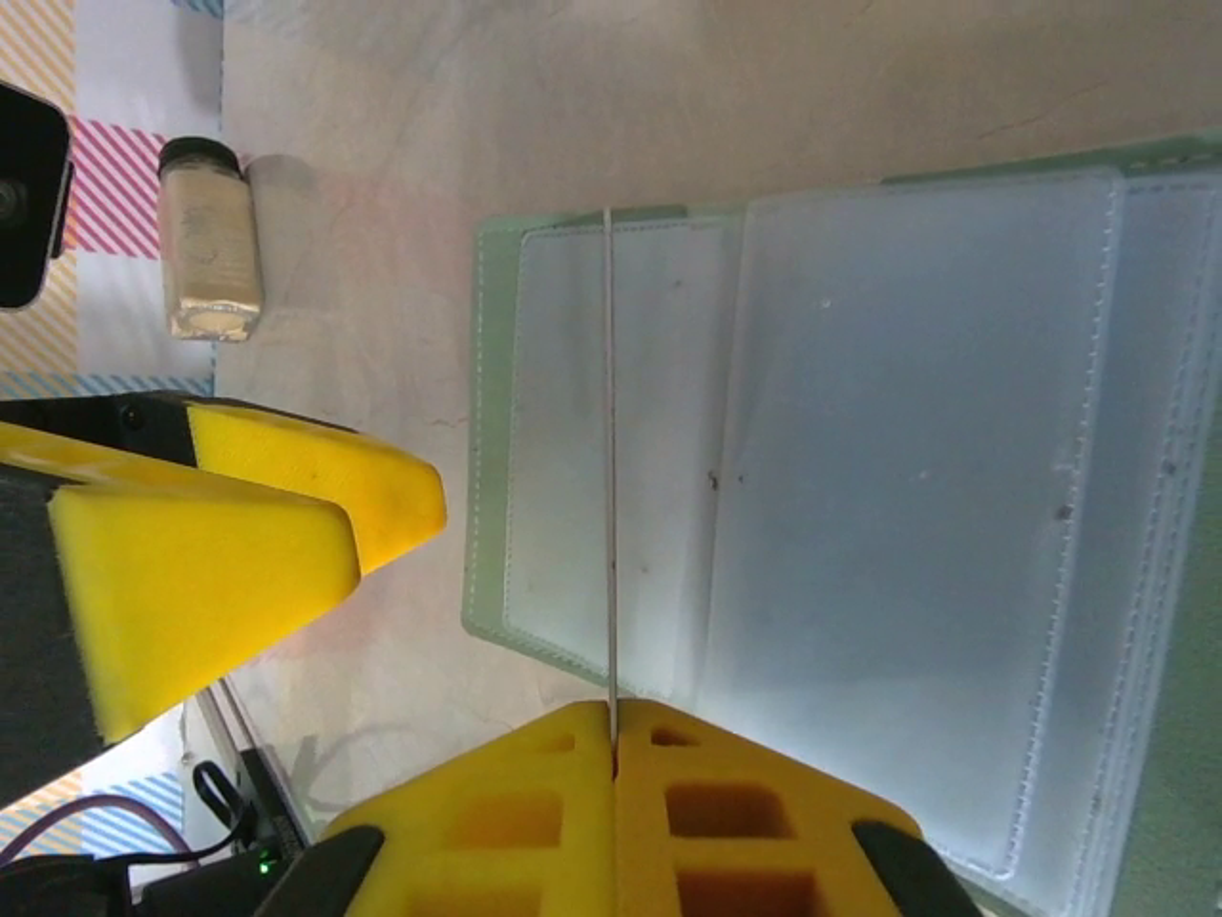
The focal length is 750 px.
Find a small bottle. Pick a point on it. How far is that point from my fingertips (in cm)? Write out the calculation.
Where the fingertips would meet: pixel (614, 744), depth ≈ 9.3 cm
Small bottle: pixel (209, 239), depth ≈ 39.4 cm
Ahead = object depth - fingertip depth = 39.4 - 9.3 = 30.1 cm
Right of the fingertips ≈ -21.0 cm
Down from the fingertips ≈ -15.2 cm
Straight-line distance = sqrt(ahead^2 + right^2 + down^2) = sqrt(30.1^2 + (-21.0)^2 + (-15.2)^2) = 39.7 cm
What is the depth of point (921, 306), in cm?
10.7
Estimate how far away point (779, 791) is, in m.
0.069
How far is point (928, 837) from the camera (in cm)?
10.8
